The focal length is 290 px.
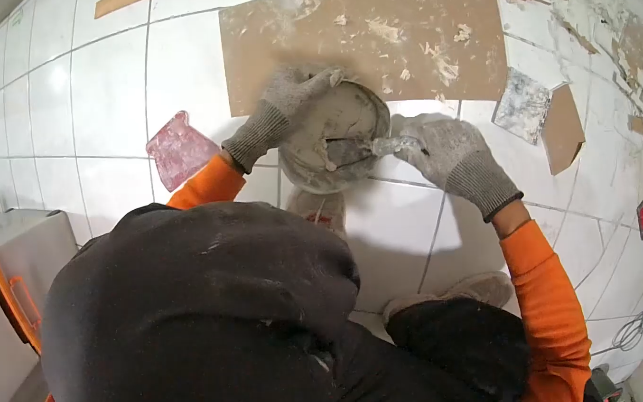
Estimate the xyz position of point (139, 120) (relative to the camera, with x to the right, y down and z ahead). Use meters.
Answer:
(-0.384, -0.179, 0.521)

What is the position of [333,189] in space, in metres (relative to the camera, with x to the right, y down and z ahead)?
(0.019, -0.017, 0.462)

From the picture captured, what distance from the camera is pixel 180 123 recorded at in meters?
0.510

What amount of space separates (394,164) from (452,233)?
0.592 ft

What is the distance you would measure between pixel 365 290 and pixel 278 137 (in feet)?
1.247

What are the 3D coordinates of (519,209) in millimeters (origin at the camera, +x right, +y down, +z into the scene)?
(248, 7, 303)

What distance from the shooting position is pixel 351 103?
1.411ft

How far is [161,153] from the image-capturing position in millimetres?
540

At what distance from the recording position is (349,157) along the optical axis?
18.39 inches

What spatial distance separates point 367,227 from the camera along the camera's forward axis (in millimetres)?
531

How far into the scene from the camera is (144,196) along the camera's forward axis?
0.585 meters

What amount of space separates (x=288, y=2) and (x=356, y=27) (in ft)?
0.394

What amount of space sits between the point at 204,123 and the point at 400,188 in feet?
1.239

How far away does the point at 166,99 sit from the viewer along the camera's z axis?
1.630 feet

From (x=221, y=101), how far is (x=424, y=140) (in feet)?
1.142

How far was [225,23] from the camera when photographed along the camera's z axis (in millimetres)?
427

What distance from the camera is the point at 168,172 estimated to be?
55.2cm
